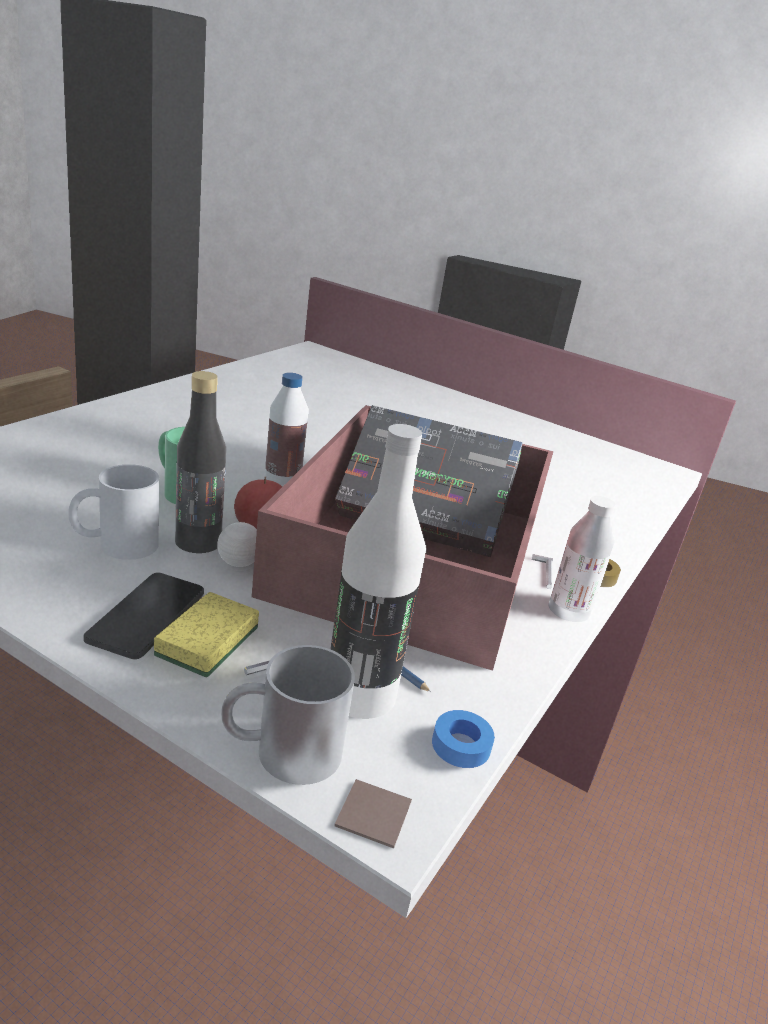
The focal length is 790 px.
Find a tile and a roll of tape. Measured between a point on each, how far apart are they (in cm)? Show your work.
Tile: at (373, 813), depth ~ 69.0 cm
Roll of tape: at (460, 749), depth ~ 75.2 cm
Offset in the image plane ~ 9.1 cm
Depth offset = 75.2 - 69.0 = 6.2 cm
Distance = sqrt(offset in the image plane**2 + depth offset**2) = sqrt(9.1**2 + 6.2**2) = 11.0 cm
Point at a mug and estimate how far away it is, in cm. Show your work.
Pixel: (296, 725)
Edges: (259, 755), (350, 664)
Size in pixels = sqrt((350 - 259)**2 + (755 - 664)**2) = 129 px
Physical size ~ 11.7 cm
Depth = focal length * physical size / size in pixels = 790 * 11.7 / 129 = 71.7 cm
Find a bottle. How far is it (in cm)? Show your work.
Pixel: (381, 580)
Edges: (342, 565), (420, 576)
Size in pixels = sqrt((420 - 342)**2 + (576 - 565)**2) = 79 px
Physical size ~ 7.4 cm
Depth = focal length * physical size / size in pixels = 790 * 7.4 / 79 = 74.0 cm
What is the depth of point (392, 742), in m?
0.774
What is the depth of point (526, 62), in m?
3.335
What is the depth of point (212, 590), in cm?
95.1
